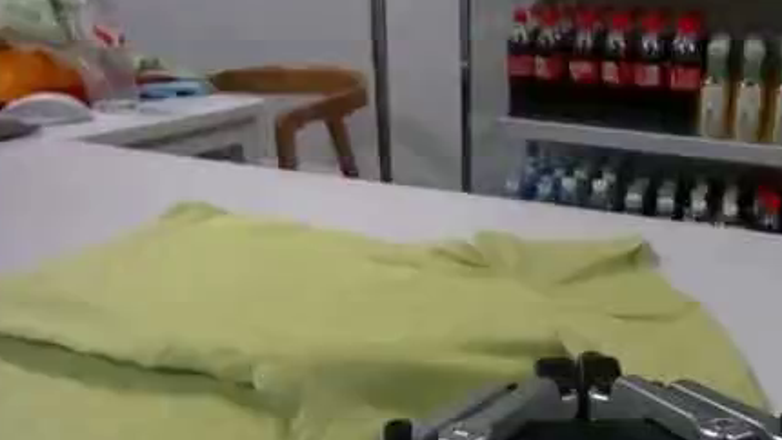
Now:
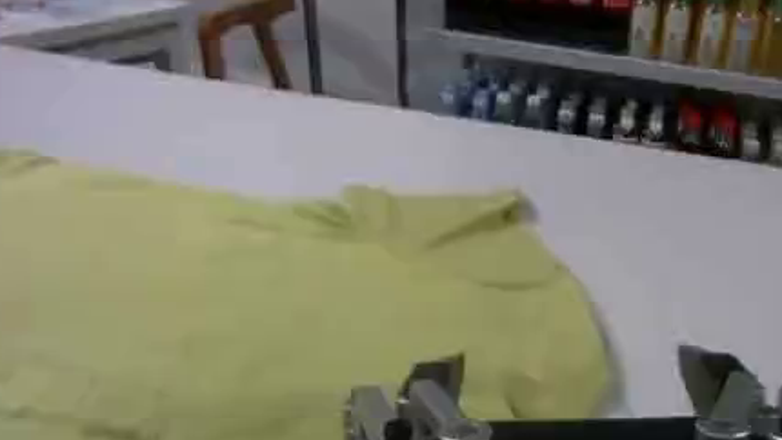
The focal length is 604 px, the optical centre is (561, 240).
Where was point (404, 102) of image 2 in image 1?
[467, 189]
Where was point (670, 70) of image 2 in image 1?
[743, 149]
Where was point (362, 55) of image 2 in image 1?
[427, 145]
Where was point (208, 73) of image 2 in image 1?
[283, 164]
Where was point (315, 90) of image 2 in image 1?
[385, 177]
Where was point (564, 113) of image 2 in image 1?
[632, 197]
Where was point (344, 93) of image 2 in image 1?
[409, 181]
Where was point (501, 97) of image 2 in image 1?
[565, 183]
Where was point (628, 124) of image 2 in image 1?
[700, 207]
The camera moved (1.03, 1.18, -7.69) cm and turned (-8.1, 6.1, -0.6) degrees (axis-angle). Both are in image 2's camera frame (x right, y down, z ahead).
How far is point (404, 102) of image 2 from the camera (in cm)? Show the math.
Match in image 1: (467, 189)
Lens distortion: small
Without the rotation = (467, 189) rotated by (8.1, -6.1, 0.6) degrees = (398, 98)
Parallax in x = 398 - 404 = -6 px, too small to triangulate
Estimated depth ≈ 137.5 cm
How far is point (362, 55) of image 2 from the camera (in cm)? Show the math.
Match in image 1: (427, 145)
Lens distortion: small
Without the rotation = (427, 145) rotated by (8.1, -6.1, 0.6) degrees = (353, 49)
Parallax in x = 353 - 362 = -9 px, too small to triangulate
Estimated depth ≈ 207.1 cm
